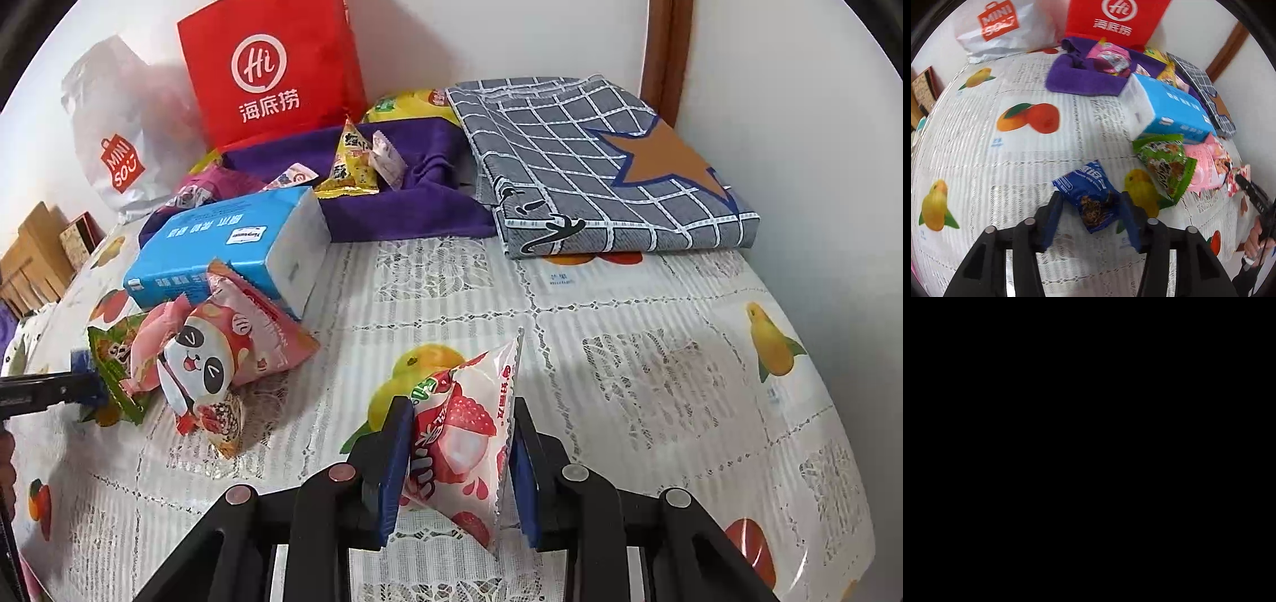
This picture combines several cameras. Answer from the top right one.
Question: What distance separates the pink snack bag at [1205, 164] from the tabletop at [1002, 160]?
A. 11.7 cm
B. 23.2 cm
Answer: B

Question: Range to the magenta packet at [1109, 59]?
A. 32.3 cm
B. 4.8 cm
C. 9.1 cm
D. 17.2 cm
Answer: D

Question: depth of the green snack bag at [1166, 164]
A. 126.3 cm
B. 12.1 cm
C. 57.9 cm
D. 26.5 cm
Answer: B

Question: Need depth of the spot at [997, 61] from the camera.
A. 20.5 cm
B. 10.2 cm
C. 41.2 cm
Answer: A

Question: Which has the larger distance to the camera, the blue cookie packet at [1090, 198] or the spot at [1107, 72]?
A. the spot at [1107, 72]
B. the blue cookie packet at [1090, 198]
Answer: A

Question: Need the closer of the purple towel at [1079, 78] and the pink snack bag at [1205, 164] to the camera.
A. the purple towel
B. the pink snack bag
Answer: B

